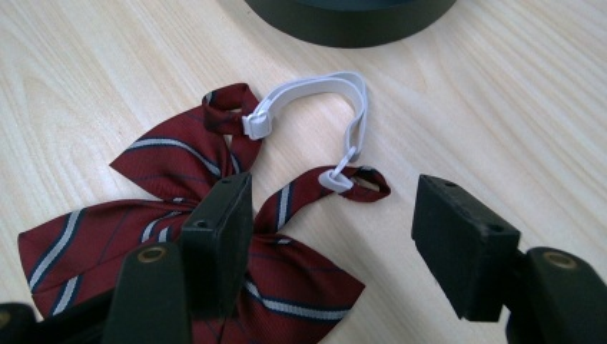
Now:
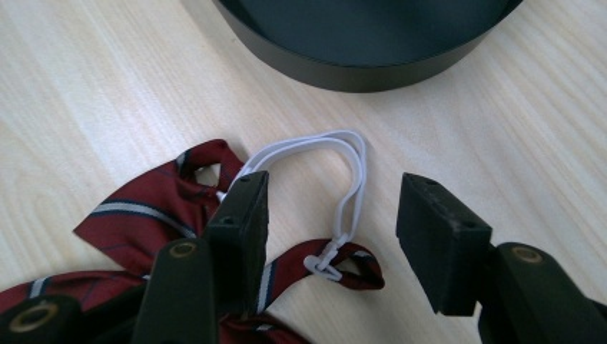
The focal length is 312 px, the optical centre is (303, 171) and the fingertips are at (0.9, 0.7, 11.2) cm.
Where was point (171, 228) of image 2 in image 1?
[197, 159]
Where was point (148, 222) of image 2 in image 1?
[178, 153]
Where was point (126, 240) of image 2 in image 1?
[158, 169]
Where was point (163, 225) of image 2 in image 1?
[191, 156]
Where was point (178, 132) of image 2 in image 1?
[202, 85]
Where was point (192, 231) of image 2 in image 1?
[215, 165]
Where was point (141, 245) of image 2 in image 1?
[171, 173]
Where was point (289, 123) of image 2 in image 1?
[298, 74]
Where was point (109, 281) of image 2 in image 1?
[142, 208]
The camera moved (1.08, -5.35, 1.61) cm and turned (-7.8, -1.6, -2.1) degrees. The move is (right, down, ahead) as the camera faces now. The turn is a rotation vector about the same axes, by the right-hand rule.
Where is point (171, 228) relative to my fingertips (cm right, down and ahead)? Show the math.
Match in image 1: (197, 159)
Lens distortion: small
Corrected for the turn = (197, 159) rotated by (7.8, 1.6, 2.1) degrees = (206, 113)
Parallax in y = 113 - 228 = -115 px
Pixels from centre = 113 - 171 = -58 px
Depth = (focal length * move down - pixels from centre * move ahead) / parallax = (312 * (-5.35) - (-58) * 1.61) / (-115) = (-1669.2 - (-93.38)) / (-115) = -1575.82 / (-115) = 13.7 cm
Right of the camera = (x - centre x) * depth / focal length = (171 - 303) * 13.7 / 312 = -5.8 cm
Down from the camera = (y - centre y) * depth / focal length = (228 - 171) * 13.7 / 312 = 2.5 cm
Offset = (right, down, depth) - fingertips = (-5.8, 2.5, 13.7) - (0.9, 0.7, 11.2) = (-6.7, 1.8, 2.5) cm
Would the fingertips close on that exact spot? no
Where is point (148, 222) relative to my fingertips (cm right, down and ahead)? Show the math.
Match in image 1: (178, 153)
Lens distortion: small
Corrected for the turn = (178, 153) rotated by (7.8, 1.6, 2.1) degrees = (187, 106)
Parallax in y = 106 - 222 = -116 px
Pixels from centre = 106 - 171 = -65 px
Depth = (focal length * move down - pixels from centre * move ahead) / parallax = (312 * (-5.35) - (-65) * 1.61) / (-116) = (-1669.2 - (-104.65)) / (-116) = -1564.55 / (-116) = 13.5 cm
Right of the camera = (x - centre x) * depth / focal length = (148 - 303) * 13.5 / 312 = -6.7 cm
Down from the camera = (y - centre y) * depth / focal length = (222 - 171) * 13.5 / 312 = 2.2 cm
Offset = (right, down, depth) - fingertips = (-6.7, 2.2, 13.5) - (0.9, 0.7, 11.2) = (-7.6, 1.5, 2.3) cm
Would the fingertips close on that exact spot? no
